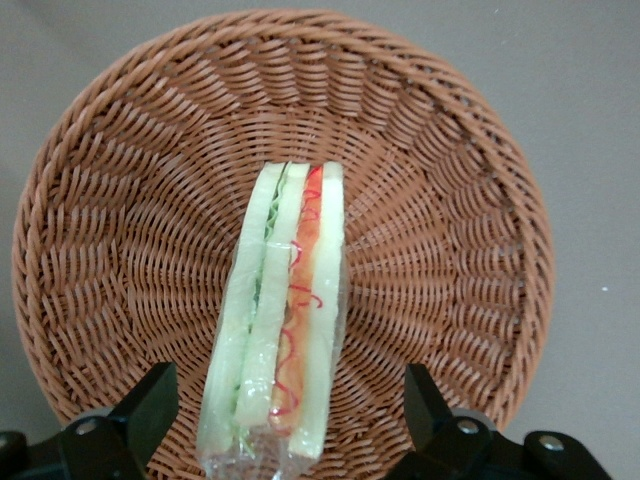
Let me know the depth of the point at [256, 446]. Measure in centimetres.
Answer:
About 14.1 centimetres from the camera.
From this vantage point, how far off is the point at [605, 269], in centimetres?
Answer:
Around 26.0 centimetres.
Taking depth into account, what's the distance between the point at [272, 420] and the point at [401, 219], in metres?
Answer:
Roughly 0.145 metres.
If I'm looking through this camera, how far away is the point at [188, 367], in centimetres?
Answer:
Its depth is about 25.9 centimetres.
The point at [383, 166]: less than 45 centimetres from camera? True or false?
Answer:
true
